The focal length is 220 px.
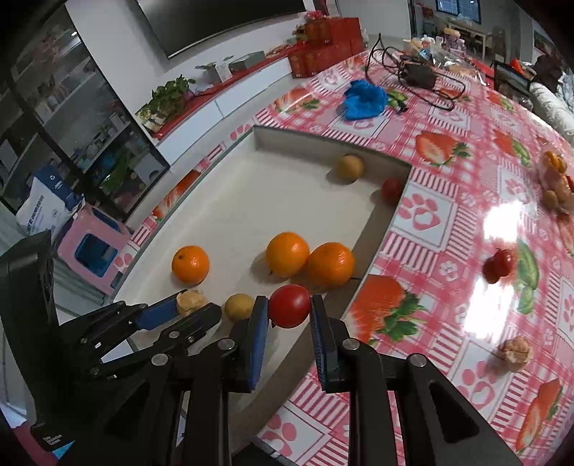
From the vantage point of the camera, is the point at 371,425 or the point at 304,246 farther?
the point at 304,246

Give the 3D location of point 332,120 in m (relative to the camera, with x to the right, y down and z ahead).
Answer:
(0.065, -0.190, 0.296)

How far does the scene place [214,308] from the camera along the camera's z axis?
0.515 feet

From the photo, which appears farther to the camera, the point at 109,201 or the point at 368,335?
the point at 109,201

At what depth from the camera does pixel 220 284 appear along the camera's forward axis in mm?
199

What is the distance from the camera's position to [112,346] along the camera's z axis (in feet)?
0.38

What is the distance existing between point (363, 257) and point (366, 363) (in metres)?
0.12

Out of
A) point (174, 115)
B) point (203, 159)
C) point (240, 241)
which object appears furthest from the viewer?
point (174, 115)

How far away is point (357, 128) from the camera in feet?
0.90

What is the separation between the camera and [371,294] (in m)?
0.17

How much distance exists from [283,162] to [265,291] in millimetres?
161

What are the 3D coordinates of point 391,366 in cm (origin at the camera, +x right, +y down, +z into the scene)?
(3.9, 4.6, 6.9)

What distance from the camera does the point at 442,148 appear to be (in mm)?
221

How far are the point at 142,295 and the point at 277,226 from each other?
0.596 ft

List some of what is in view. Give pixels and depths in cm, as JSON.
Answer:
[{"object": "red tomato", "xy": [289, 305], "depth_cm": 11.2}, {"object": "bench", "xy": [206, 109], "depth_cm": 128.5}]

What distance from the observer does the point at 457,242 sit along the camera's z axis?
16.4cm

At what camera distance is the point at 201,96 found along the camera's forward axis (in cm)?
130.9

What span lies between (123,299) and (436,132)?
0.47m
